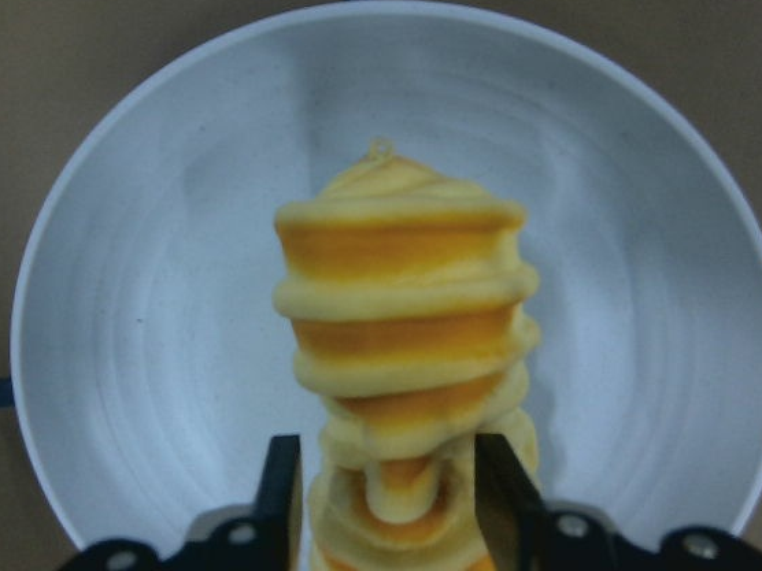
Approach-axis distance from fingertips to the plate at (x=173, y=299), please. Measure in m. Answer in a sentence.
The approach depth from the fingertips to the plate at (x=173, y=299) is about 0.033m.

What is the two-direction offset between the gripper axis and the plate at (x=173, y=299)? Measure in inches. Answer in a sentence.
To line the gripper up with the plate at (x=173, y=299) in its own frame, it should move 2.4in to the left and 1.5in up.

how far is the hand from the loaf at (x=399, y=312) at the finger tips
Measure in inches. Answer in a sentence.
The straight-line distance between the gripper tips and the loaf at (x=399, y=312) is 1.9in.

